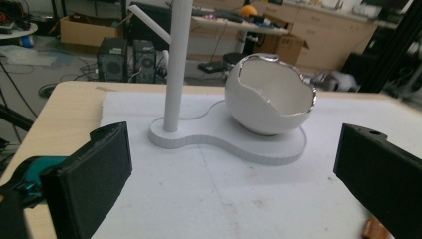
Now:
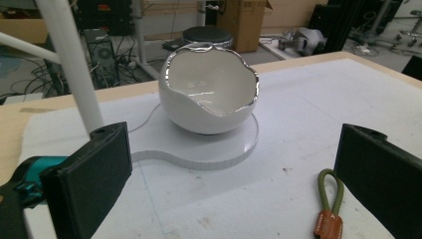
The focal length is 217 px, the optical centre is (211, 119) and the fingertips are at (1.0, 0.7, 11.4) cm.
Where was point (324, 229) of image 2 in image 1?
[373, 233]
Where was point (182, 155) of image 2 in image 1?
[239, 146]
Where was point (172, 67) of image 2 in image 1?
[244, 68]
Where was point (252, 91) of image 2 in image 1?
[307, 102]
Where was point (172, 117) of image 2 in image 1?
[233, 112]
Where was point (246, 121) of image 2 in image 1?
[294, 131]
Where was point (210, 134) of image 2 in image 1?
[262, 135]
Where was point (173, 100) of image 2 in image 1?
[239, 96]
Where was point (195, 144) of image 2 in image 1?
[249, 140]
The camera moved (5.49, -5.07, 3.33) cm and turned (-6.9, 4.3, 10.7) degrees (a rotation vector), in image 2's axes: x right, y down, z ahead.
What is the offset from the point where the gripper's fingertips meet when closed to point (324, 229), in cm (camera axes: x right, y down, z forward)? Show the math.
Match in image 1: (373, 233)
Lens distortion: small
Without the rotation = (373, 233) rotated by (6.9, -4.3, -10.7) degrees = (357, 170)
Shift in y = 170 - 229 = -59 px
Pixels from centre = 170 - 119 = 51 px
Depth = (focal length * move down - pixels from centre * move ahead) / shift = (217 * (-5.07) - 51 * 3.33) / (-59) = (-1100.19 - 169.83) / (-59) = -1270.02 / (-59) = 21.5 cm
Right of the camera ~ 11.4 cm
Down from the camera ~ 11.0 cm
Offset = (right, down, depth) - fingertips = (11.4, 11.0, 21.5) - (1.0, 0.7, 11.4) = (10.4, 10.3, 10.1) cm
Between the fingers? no
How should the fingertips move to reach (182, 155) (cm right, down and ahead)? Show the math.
Match in image 1: (239, 146)
Lens distortion: small
Without the rotation = (239, 146) rotated by (6.9, -4.3, -10.7) degrees = (225, 116)
Shift in x = 225 - 182 = 43 px
Pixels from centre = 225 - 211 = 14 px
Depth = (focal length * move right - pixels from centre * move ahead) / shift = (217 * 5.49 - 14 * 3.33) / 43 = (1191.33 - 46.62) / 43 = 1144.71 / 43 = 26.6 cm
Right of the camera = (x - centre x) * depth / focal length = (182 - 211) * 26.6 / 217 = -3.6 cm
Down from the camera = (y - centre y) * depth / focal length = (155 - 119) * 26.6 / 217 = 4.4 cm
Offset = (right, down, depth) - fingertips = (-3.6, 4.4, 26.6) - (1.0, 0.7, 11.4) = (-4.6, 3.7, 15.2) cm
Between the fingers? no
